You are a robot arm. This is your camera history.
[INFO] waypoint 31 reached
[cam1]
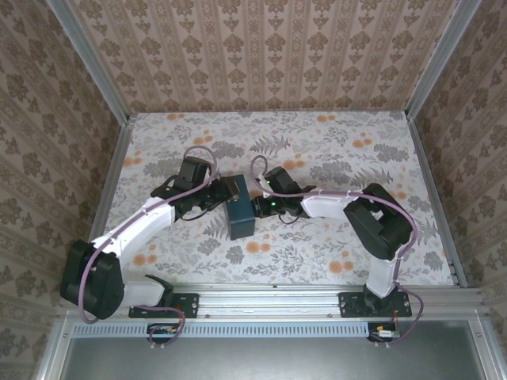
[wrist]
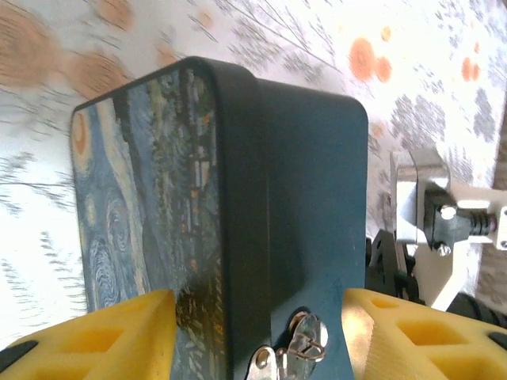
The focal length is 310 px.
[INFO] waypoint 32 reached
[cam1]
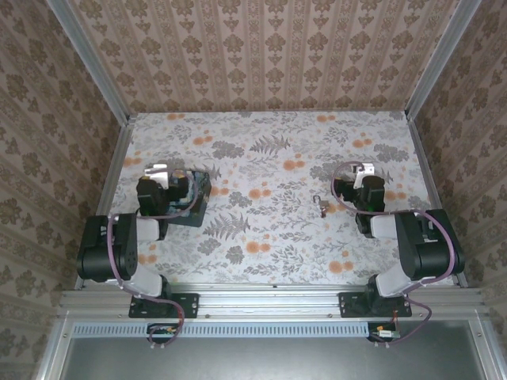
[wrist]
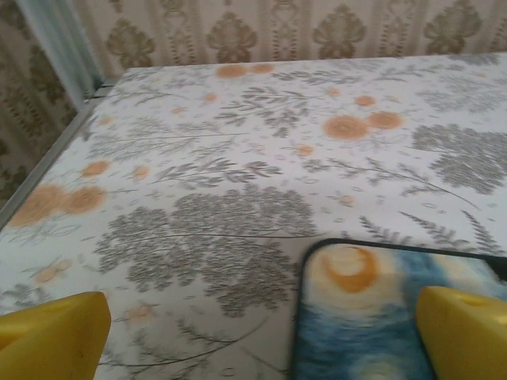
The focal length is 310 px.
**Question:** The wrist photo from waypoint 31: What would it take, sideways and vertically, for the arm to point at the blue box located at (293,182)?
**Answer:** To point right at the blue box located at (293,182), I need to shift 9 mm to the right and 33 mm up.

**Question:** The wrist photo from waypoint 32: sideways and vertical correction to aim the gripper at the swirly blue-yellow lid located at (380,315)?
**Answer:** For the TCP to aim directly at the swirly blue-yellow lid located at (380,315), the required in-plane correction is 40 mm to the right and 11 mm down.

